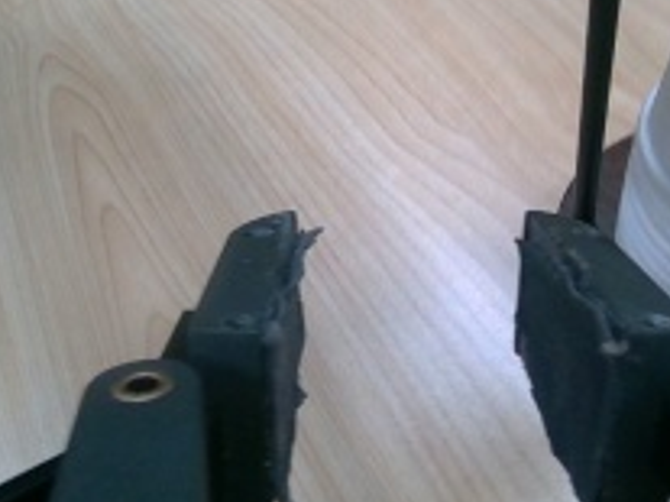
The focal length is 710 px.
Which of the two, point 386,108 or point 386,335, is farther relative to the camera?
point 386,108

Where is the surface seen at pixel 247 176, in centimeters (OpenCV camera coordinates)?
(-3.3, -2.9, 27.1)

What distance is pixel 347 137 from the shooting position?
27.4 cm

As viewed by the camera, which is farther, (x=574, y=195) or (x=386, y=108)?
(x=386, y=108)

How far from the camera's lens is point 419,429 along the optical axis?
0.200 metres

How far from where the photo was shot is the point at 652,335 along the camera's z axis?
72 mm

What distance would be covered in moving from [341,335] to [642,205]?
0.096m

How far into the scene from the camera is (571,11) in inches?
11.68

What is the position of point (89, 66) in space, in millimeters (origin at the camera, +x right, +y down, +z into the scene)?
(-116, -88, 334)

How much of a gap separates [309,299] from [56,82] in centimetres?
18.4

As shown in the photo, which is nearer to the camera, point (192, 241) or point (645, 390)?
point (645, 390)

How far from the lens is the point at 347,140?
0.897ft

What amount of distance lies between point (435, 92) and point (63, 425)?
0.182 meters

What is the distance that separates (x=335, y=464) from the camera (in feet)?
0.649

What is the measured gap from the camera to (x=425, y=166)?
0.846ft

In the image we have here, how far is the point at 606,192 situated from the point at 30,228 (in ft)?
0.697

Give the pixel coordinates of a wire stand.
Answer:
(606, 24)

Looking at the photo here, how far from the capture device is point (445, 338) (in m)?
0.215
